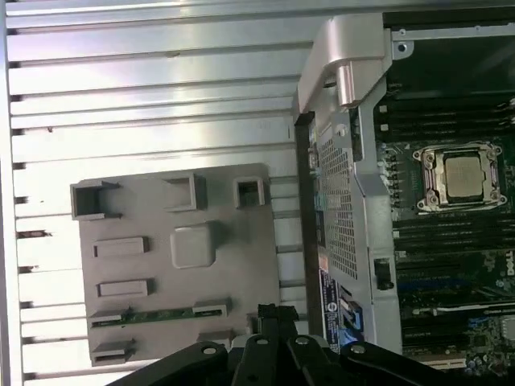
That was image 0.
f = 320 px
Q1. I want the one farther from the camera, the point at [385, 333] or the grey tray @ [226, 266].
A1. the grey tray @ [226, 266]

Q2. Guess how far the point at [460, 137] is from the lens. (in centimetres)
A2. ~35.4 centimeters

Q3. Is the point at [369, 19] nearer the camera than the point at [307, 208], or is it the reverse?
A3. the point at [369, 19]

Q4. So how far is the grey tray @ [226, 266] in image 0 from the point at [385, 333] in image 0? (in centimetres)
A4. ~19.6 centimeters

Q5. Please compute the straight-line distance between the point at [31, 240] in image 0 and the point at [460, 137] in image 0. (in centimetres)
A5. ~50.1 centimeters

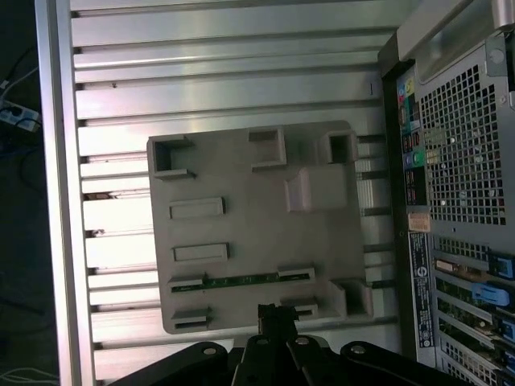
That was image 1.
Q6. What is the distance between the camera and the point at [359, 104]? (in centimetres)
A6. ~34.7 centimeters

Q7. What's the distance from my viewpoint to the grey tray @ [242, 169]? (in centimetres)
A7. ~33.4 centimeters

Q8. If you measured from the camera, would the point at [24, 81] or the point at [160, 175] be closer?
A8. the point at [160, 175]

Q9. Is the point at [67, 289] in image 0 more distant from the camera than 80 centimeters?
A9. no

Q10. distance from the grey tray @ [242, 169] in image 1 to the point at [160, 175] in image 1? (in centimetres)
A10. ~8.4 centimeters

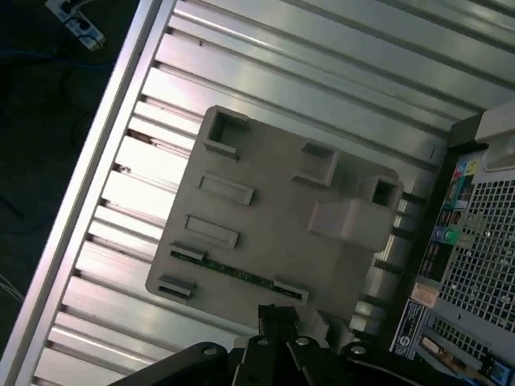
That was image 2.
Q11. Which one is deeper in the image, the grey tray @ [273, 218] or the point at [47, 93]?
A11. the point at [47, 93]

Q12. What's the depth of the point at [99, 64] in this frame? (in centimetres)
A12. ~117.1 centimeters

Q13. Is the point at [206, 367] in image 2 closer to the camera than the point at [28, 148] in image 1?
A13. yes

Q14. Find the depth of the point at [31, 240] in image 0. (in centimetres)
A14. ~36.0 centimeters

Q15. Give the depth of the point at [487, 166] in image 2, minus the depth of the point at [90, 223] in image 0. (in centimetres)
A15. -7.1 centimeters

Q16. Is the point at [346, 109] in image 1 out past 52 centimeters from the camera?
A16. no

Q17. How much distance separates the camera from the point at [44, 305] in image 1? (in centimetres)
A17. ~115.2 centimeters

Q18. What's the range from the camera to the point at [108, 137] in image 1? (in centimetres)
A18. ~34.0 centimeters

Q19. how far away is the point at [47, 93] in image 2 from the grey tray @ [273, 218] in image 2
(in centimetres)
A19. ~121.3 centimeters

